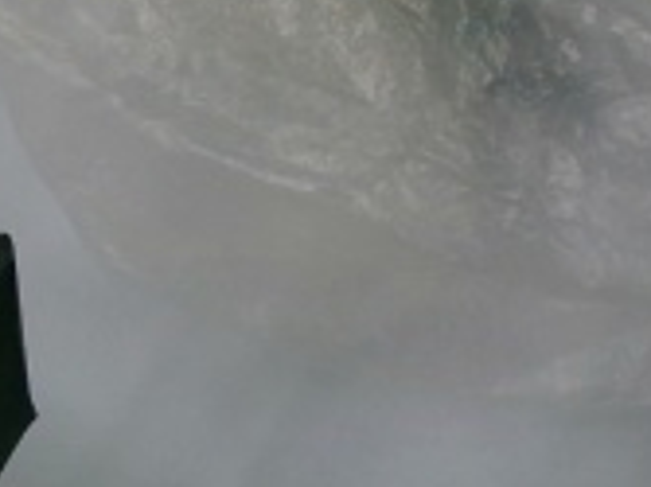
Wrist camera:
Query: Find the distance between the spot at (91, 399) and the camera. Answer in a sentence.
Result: Measured from the camera, the spot at (91, 399) is 7.6 inches away.
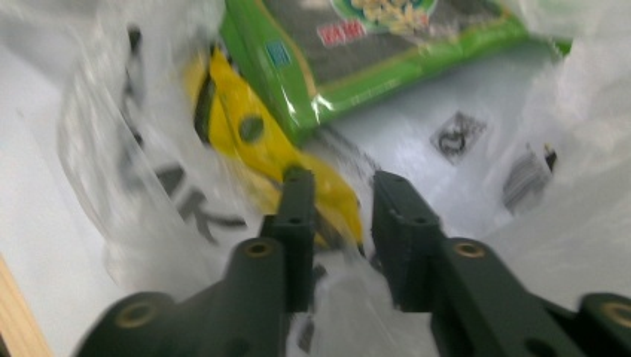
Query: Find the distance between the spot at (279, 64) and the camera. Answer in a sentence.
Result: Measured from the camera, the spot at (279, 64) is 4.6 inches away.
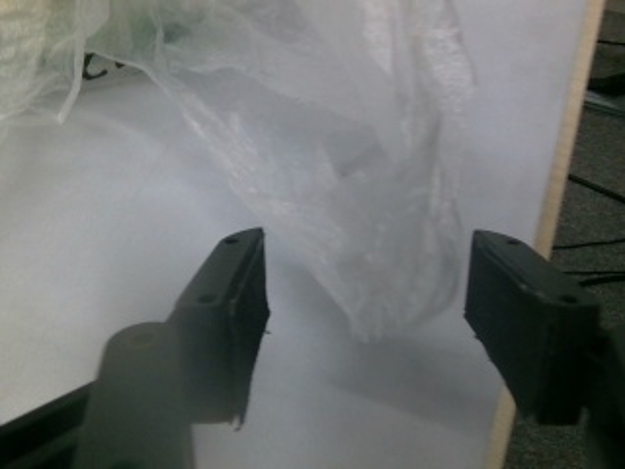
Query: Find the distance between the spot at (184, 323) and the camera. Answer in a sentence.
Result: Measured from the camera, the spot at (184, 323) is 2.8 inches away.
